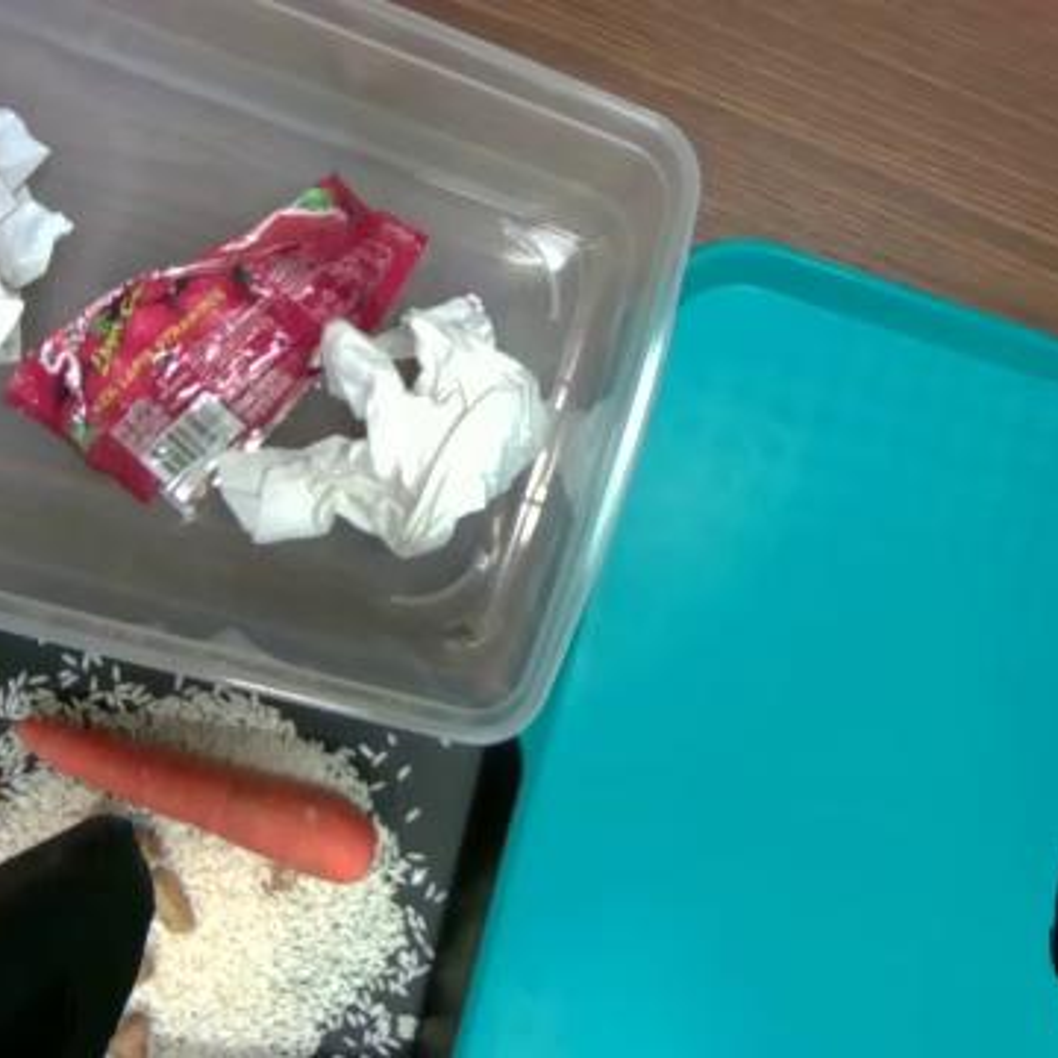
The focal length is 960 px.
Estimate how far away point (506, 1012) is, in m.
0.380
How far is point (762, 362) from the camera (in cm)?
38.1
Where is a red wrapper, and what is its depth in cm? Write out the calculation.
Pixel: (174, 371)
Edge pixels: (85, 453), (353, 198)
Apparent size = sqrt((353 - 85)^2 + (453 - 198)^2) = 370 px
Real size: about 12.1 cm
Depth = focal length * real size / apparent size = 960 * 12.1 / 370 = 31.4 cm
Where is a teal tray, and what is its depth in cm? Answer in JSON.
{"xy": [906, 662], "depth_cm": 40.1}
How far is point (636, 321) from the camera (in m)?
0.277
